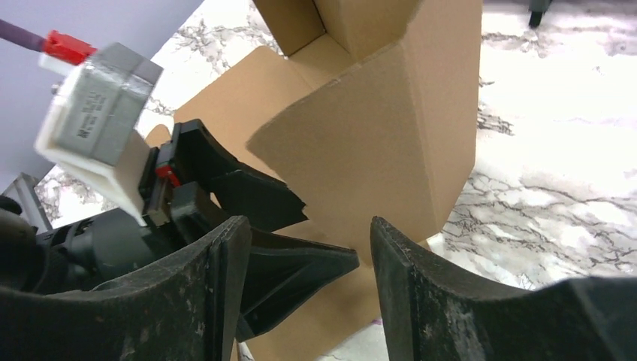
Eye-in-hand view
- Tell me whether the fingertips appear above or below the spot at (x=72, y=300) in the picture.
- The fingertips appear above the spot at (x=72, y=300) in the picture.
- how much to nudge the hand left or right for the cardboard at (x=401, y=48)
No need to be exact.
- That's 3 centimetres to the right.
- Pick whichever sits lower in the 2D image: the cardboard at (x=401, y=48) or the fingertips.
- In the 2D image, the fingertips appear lower than the cardboard at (x=401, y=48).
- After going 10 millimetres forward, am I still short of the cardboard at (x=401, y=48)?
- yes
